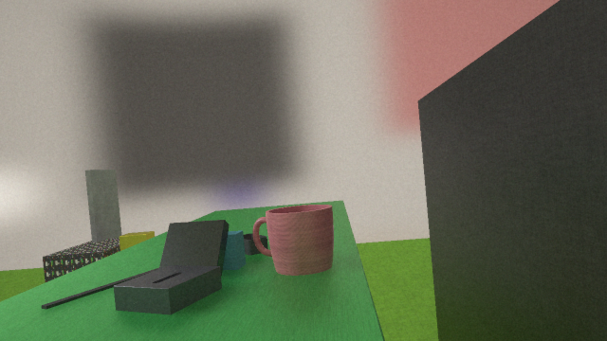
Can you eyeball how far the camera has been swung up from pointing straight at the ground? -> ~89 deg.
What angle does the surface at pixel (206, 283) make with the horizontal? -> ~90 deg.
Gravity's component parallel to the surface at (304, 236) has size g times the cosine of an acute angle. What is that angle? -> ~3 deg.
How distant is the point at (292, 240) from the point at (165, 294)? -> ~0.180 m.
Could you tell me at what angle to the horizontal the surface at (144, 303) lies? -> ~90 deg.
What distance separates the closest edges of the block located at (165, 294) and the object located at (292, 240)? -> ~0.082 m.
